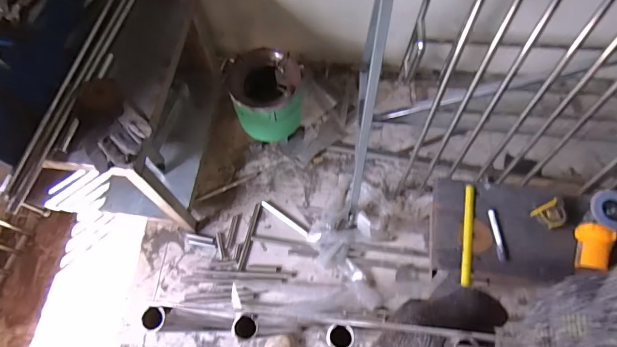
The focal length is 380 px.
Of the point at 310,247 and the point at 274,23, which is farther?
the point at 274,23

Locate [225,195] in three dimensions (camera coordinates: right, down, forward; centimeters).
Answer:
(-31.2, 8.3, 142.7)

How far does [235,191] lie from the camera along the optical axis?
1.428 metres

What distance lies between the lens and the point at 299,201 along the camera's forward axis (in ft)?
4.589

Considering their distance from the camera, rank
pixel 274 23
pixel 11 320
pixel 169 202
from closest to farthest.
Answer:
1. pixel 169 202
2. pixel 11 320
3. pixel 274 23

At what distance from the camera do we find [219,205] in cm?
141.4

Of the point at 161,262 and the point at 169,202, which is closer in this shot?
the point at 169,202

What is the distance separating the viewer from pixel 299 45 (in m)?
1.593

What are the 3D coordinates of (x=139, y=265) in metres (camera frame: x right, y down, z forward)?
(-0.575, 0.313, 1.296)

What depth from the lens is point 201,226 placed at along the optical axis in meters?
1.356

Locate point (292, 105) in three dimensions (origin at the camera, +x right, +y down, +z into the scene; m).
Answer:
(-0.053, -0.221, 1.244)

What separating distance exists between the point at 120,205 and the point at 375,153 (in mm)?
911

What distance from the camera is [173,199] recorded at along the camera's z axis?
110.2cm

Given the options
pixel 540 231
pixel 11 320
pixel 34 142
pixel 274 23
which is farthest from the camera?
pixel 274 23

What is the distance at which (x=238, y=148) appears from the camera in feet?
4.848

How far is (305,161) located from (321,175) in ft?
0.277

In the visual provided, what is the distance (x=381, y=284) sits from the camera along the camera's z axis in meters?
1.279

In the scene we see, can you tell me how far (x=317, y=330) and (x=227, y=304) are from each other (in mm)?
306

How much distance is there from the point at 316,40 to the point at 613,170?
1134 millimetres

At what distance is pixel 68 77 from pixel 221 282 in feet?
2.505

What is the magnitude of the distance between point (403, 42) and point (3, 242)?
1588 mm

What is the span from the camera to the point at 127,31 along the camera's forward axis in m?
1.048

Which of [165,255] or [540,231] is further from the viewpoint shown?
[165,255]
